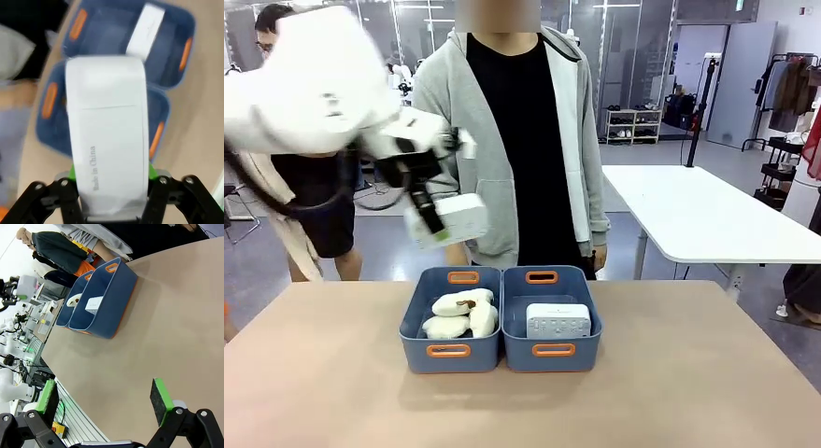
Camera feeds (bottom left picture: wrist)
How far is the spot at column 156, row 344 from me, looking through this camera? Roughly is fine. approximately 397 mm
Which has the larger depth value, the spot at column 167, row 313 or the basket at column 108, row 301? the basket at column 108, row 301
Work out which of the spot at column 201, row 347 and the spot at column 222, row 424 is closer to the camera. the spot at column 222, row 424
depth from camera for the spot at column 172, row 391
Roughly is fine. approximately 315 mm
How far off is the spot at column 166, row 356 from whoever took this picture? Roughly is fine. approximately 362 mm
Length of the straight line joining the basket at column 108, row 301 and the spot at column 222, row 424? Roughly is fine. approximately 434 mm
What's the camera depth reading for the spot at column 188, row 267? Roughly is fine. approximately 405 mm
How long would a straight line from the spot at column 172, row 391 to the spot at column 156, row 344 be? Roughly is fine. approximately 124 mm
